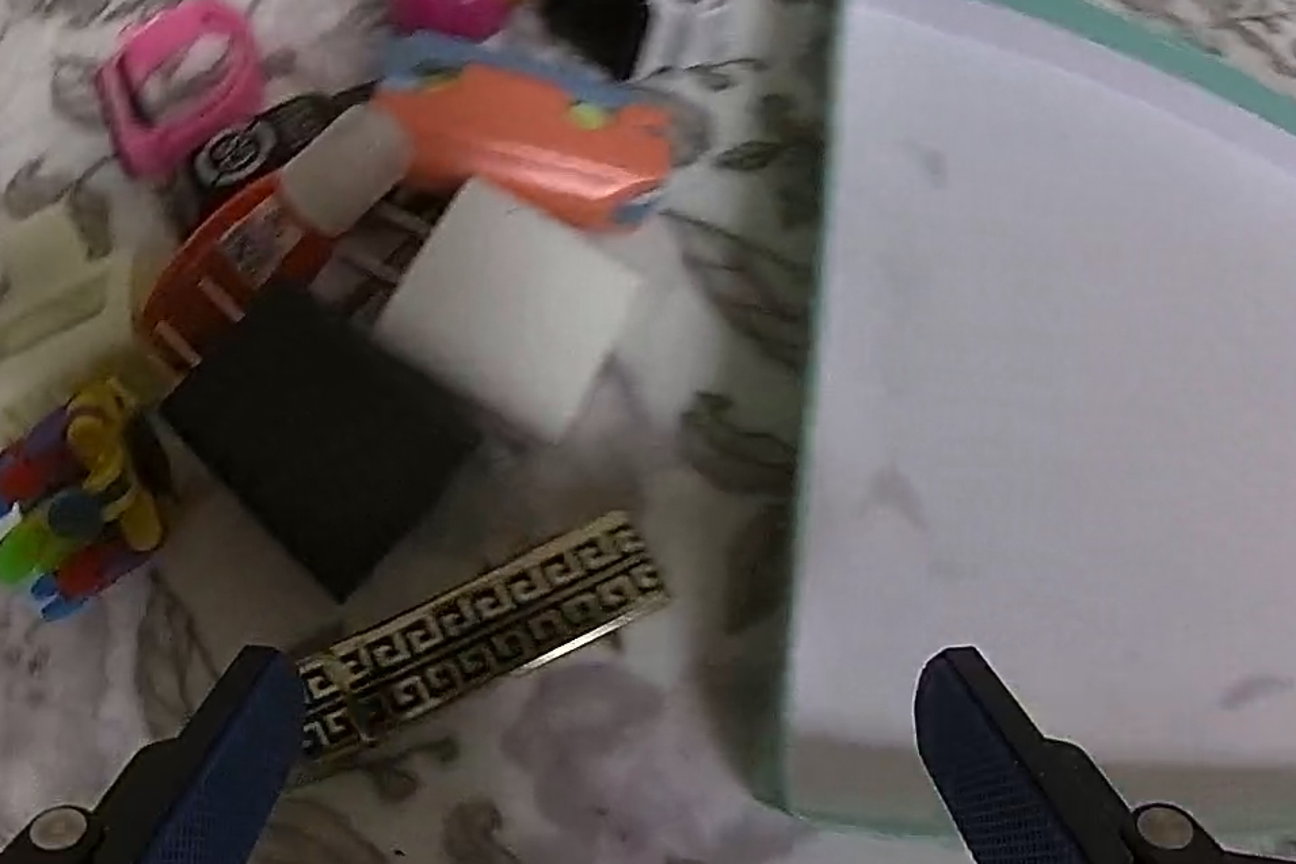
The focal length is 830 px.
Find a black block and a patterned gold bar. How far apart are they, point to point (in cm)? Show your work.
Black block: pixel (324, 432), depth: about 14.4 cm
Patterned gold bar: pixel (486, 636), depth: about 15.1 cm
Offset in the image plane: about 4.8 cm
Depth offset = 15.1 - 14.4 = 0.7 cm
Straight-line distance = sqrt(offset in the image plane^2 + depth offset^2) = sqrt(4.8^2 + 0.7^2) = 4.9 cm
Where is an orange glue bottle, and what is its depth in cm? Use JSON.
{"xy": [262, 244], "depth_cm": 15.7}
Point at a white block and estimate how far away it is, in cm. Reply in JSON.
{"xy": [519, 309], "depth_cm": 15.9}
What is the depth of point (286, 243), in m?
0.157
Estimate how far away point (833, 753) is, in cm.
15.8
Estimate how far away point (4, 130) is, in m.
0.208
